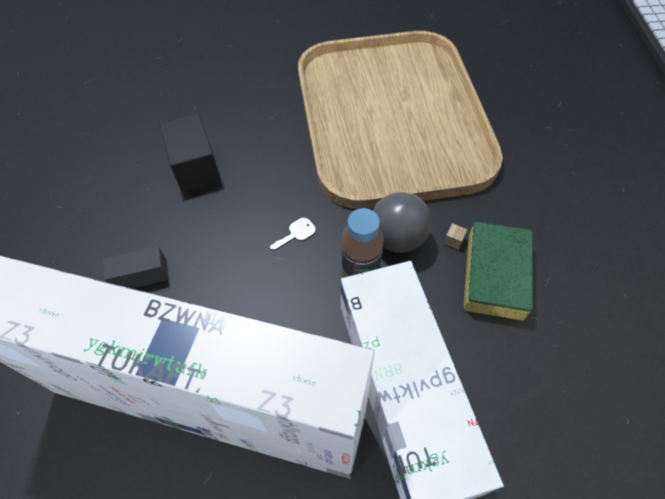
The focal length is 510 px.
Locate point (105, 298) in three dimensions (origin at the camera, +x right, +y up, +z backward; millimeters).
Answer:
(-157, -33, -351)

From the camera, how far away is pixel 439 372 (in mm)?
438

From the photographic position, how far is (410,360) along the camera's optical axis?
0.443m

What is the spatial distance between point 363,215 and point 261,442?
22.1cm

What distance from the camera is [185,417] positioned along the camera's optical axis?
408 millimetres

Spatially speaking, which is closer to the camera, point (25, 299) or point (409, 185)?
point (25, 299)

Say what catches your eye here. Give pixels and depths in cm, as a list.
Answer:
- sponge (499, 271): 53.2 cm
- block (136, 268): 54.0 cm
- box (187, 365): 32.5 cm

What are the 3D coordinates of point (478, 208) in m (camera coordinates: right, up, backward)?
(0.175, 0.049, -0.609)

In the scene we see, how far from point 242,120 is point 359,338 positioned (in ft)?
1.234

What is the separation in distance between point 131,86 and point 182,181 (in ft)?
0.720

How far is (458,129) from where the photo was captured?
26.46 inches

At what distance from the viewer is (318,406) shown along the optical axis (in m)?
0.310

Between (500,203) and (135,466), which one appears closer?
(135,466)

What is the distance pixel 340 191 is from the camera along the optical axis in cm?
62.2

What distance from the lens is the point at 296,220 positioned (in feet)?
1.983

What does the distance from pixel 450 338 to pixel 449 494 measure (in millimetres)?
170

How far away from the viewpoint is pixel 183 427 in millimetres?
468

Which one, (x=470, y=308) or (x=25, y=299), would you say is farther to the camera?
(x=470, y=308)
